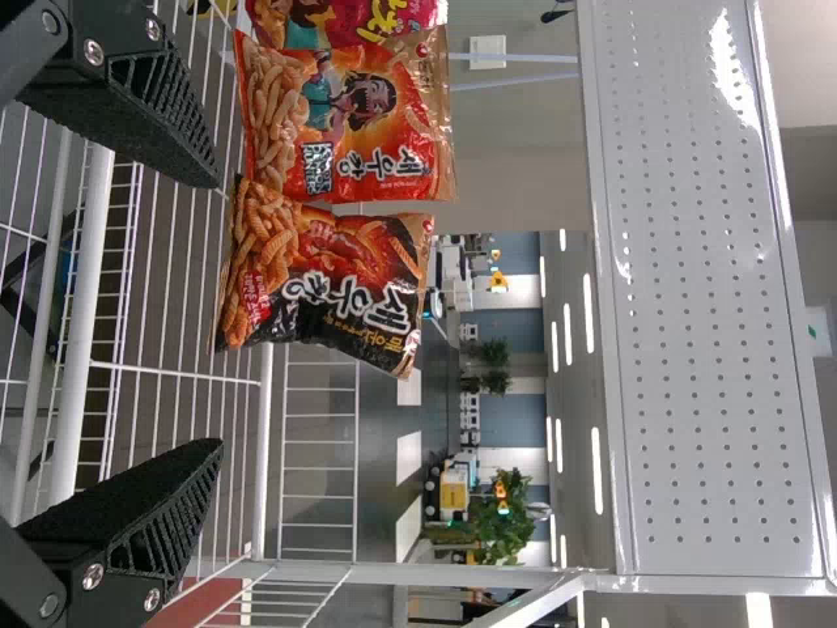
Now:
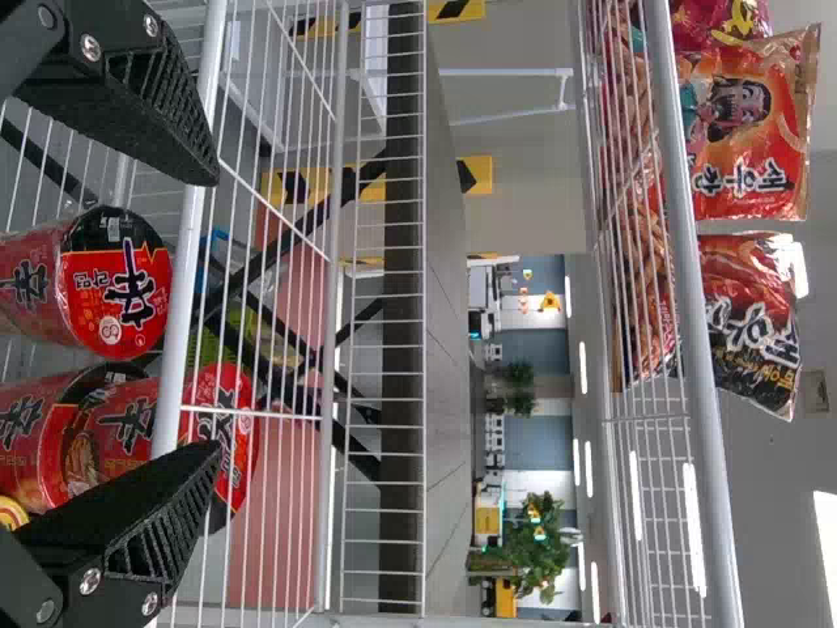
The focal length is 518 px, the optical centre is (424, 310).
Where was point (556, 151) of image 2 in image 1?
[528, 128]
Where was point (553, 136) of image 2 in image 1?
[526, 113]
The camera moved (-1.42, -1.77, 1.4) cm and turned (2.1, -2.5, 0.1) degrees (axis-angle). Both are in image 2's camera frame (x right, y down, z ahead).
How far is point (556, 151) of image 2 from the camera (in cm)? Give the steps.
Match in image 1: (528, 128)
Lens distortion: small
Without the rotation = (528, 128) rotated by (-2.1, 2.5, -0.1) degrees = (550, 147)
Parallax in x = 550 - 556 = -6 px, too small to triangulate
Estimated depth ~ 164.5 cm
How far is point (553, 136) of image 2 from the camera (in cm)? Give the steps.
Match in image 1: (526, 113)
Lens distortion: small
Without the rotation = (526, 113) rotated by (-2.1, 2.5, -0.1) degrees = (548, 132)
Parallax in x = 548 - 553 = -5 px, too small to triangulate
Estimated depth ~ 162.1 cm
